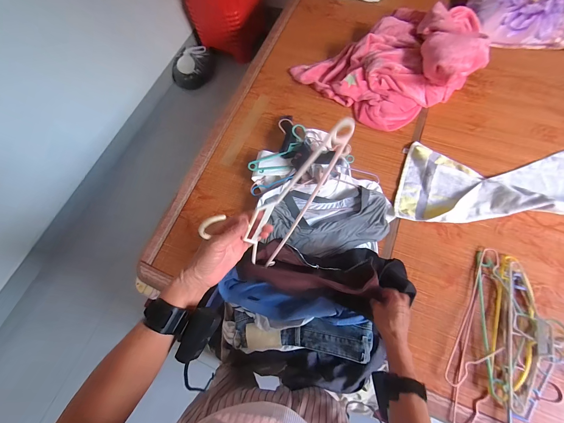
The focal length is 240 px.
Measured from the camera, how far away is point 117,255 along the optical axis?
5.840ft

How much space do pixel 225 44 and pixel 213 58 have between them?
13.5 cm

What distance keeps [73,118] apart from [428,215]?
1813mm

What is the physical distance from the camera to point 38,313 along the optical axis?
1435 millimetres

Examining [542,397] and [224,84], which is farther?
[224,84]

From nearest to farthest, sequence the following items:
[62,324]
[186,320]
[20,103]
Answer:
[186,320], [20,103], [62,324]

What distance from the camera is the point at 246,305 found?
0.627 metres

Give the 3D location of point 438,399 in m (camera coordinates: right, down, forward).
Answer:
(0.396, 0.477, 0.620)

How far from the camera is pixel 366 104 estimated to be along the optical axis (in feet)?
3.054

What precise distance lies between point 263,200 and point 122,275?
5.283ft

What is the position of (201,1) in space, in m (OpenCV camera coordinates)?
(-0.493, -1.295, 1.504)

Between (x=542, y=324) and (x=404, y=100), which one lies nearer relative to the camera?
(x=542, y=324)

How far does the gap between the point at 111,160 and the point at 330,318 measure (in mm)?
1699

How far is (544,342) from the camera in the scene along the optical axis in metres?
0.621

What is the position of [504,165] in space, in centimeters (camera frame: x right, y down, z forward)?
(77.4, -16.2, 85.2)

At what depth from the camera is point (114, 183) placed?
164.0cm

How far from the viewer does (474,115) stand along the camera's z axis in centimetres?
94.3

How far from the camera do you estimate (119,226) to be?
1725 mm

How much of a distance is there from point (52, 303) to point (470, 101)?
7.930ft

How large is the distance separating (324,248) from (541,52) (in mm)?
1252

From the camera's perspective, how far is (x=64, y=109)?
4.241 feet

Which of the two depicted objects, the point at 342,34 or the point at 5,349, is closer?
the point at 342,34

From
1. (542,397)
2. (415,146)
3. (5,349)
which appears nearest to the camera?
(542,397)
